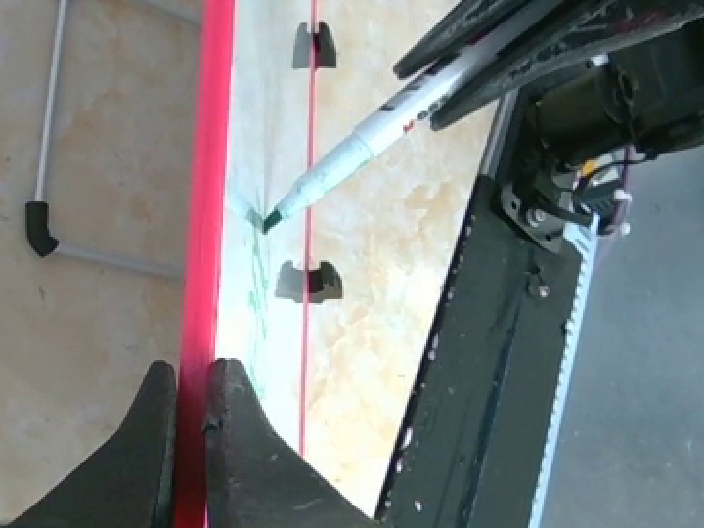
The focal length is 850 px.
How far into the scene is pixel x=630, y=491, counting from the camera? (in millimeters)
662 millimeters

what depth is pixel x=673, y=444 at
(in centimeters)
71.6 centimeters

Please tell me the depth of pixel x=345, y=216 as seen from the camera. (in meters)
0.525 meters

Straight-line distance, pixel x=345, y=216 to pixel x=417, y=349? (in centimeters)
9.6 centimeters

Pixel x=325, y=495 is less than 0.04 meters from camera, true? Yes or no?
no

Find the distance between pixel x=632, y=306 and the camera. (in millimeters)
720 millimeters

